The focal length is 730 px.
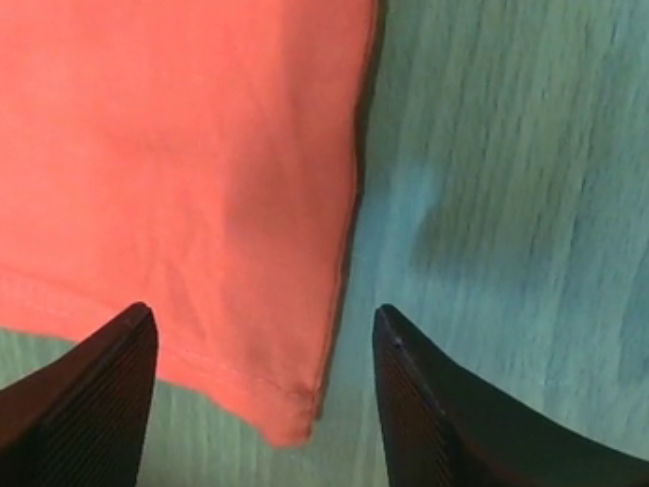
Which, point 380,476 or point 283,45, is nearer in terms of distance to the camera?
point 283,45

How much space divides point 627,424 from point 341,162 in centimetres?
8.6

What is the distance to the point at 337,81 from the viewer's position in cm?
14.1

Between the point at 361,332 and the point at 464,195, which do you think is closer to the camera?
the point at 464,195

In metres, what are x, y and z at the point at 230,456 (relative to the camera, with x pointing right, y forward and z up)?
(-0.028, 0.216, -0.062)

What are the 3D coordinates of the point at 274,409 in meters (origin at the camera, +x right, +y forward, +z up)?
(-0.013, 0.187, -0.042)

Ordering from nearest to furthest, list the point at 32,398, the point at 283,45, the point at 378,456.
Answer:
the point at 32,398, the point at 283,45, the point at 378,456

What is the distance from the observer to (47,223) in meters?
0.190

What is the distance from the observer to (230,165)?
0.161 metres

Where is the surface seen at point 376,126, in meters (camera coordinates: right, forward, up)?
(0.010, 0.148, 0.024)

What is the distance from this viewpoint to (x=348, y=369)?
184 millimetres

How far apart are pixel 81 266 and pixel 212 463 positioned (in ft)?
0.240

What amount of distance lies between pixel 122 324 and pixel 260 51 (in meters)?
0.060

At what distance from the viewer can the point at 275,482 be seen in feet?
0.707

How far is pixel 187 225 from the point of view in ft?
0.572

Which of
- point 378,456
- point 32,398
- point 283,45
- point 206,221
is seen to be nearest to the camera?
point 32,398

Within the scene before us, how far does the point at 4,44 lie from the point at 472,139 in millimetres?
110

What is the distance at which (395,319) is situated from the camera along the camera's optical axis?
13.3cm

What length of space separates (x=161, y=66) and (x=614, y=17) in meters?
0.090

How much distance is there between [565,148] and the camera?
5.44 inches

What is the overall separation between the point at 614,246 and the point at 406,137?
0.150ft

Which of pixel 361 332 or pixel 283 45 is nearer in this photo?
pixel 283 45

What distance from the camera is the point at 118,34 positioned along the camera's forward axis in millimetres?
156
